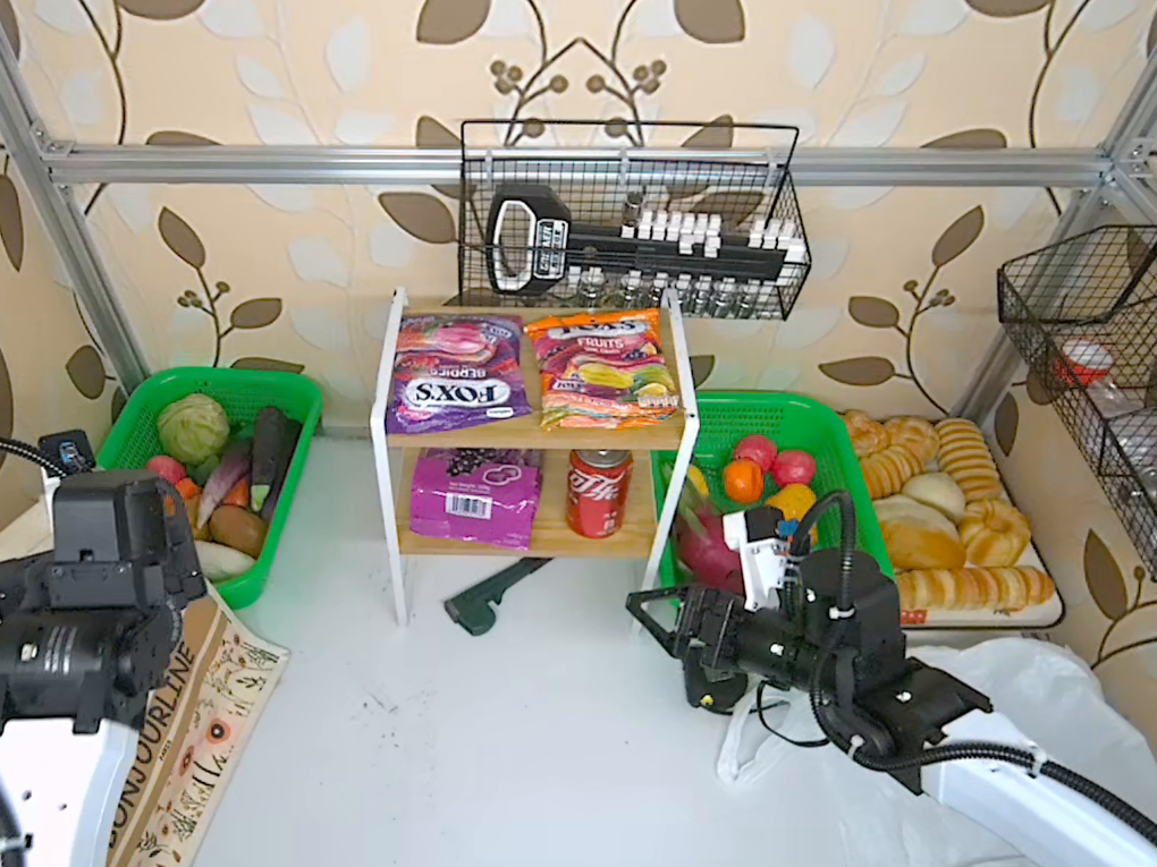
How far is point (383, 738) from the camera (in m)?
0.931
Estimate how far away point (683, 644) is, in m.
0.708
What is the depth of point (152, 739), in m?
0.807
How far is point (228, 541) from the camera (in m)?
1.042
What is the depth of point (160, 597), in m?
0.519
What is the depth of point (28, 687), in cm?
43.6
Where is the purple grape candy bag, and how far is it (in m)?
(479, 495), 0.855 m
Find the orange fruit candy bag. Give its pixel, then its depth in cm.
(594, 377), 77.0 cm
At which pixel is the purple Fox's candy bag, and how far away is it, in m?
(439, 379), 0.778 m
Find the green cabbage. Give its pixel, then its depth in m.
(194, 428), 1.122 m
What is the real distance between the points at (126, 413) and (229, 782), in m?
0.536
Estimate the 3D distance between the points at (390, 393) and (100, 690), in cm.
40.5
